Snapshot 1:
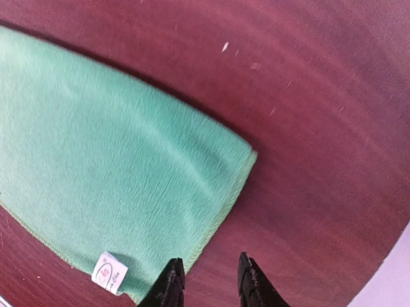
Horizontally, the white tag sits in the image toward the left.
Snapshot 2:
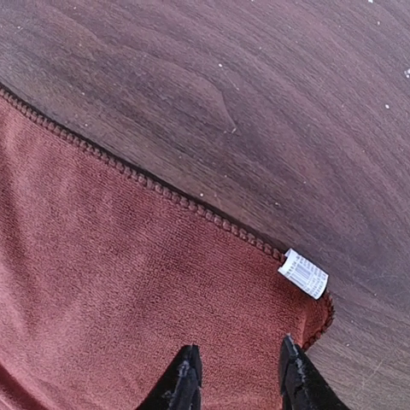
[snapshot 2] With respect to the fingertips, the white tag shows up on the right side of the frame.
